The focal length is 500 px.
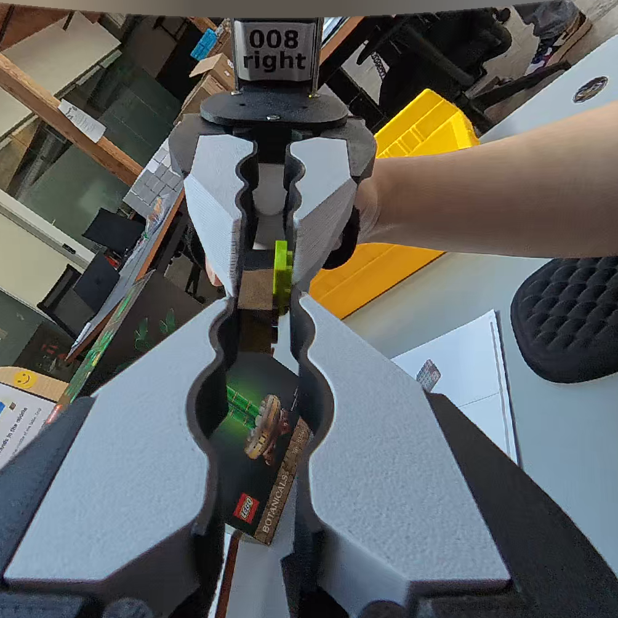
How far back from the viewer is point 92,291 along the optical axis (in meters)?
2.779

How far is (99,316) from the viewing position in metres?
2.662

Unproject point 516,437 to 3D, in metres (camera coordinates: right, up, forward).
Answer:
(0.159, -0.102, 0.396)

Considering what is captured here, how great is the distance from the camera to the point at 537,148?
1.115 ft

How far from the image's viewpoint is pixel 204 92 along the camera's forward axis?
4090mm

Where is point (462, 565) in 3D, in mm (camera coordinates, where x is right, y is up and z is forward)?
(20, -34, 65)

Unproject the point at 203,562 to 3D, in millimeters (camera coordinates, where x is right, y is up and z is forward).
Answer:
(-16, -38, 71)

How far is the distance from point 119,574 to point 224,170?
0.530 ft

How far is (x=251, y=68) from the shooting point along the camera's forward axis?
0.262 metres

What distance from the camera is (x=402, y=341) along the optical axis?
0.571 m

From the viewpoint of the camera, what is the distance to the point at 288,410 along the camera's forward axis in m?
0.575

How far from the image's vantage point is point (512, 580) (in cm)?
6.4

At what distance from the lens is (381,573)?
0.064 metres
